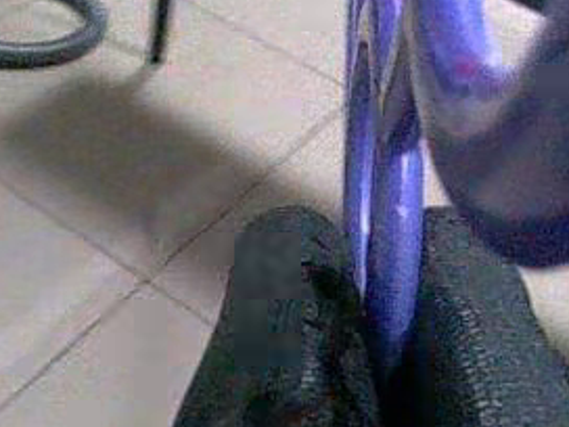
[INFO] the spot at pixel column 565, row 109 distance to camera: 2.1 inches
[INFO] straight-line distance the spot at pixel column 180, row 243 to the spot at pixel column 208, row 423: 41.9 inches
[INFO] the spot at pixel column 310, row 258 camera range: 2.9 inches
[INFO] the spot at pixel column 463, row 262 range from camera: 2.9 inches
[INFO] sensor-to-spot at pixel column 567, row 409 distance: 2.4 inches
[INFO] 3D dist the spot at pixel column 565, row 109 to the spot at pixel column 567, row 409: 0.9 inches
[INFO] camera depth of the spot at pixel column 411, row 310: 2.8 inches
